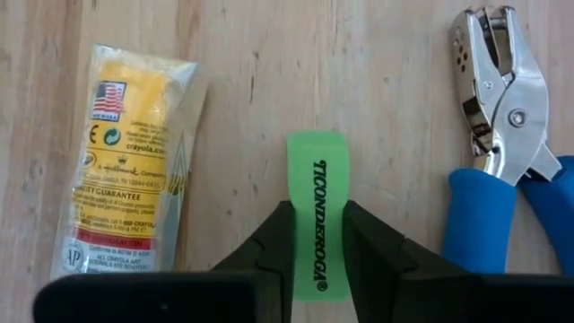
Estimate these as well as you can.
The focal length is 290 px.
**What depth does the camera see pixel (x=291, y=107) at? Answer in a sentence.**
From where the picture was taken, pixel (x=291, y=107) is about 0.102 m away.

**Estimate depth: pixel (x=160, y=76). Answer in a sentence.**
The distance between the lens and pixel (x=160, y=76) is 0.086 m.

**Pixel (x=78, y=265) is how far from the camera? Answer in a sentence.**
The image puts pixel (x=78, y=265) at a depth of 0.082 m.

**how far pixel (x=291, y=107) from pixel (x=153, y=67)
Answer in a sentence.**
The distance separating pixel (x=291, y=107) and pixel (x=153, y=67) is roughly 0.045 m.

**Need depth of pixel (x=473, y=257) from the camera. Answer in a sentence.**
From the look of it, pixel (x=473, y=257) is 0.084 m from the camera.

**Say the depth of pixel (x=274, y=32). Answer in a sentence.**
The depth at pixel (x=274, y=32) is 0.104 m.

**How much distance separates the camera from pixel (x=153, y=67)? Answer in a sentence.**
From the look of it, pixel (x=153, y=67) is 0.087 m from the camera.

